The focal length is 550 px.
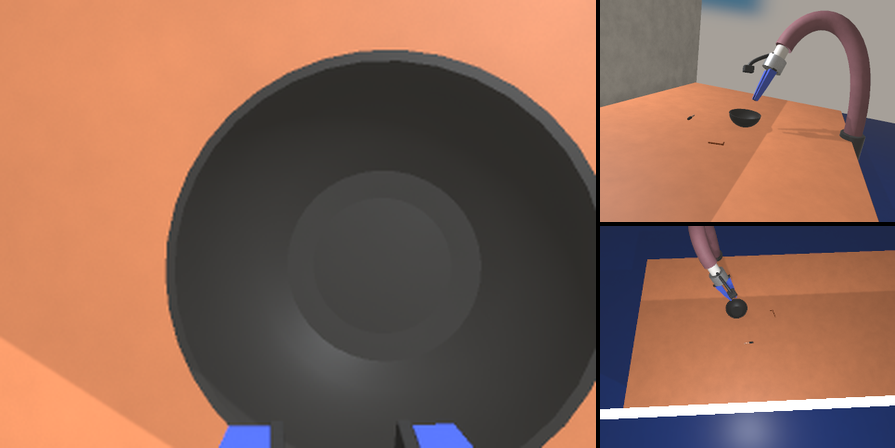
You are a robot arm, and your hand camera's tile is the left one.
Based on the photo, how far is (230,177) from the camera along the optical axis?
174mm

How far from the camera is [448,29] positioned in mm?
190

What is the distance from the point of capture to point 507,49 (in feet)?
0.610

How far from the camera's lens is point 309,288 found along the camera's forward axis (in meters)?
0.193

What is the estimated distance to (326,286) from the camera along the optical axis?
19.2 cm

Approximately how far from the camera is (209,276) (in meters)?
0.176
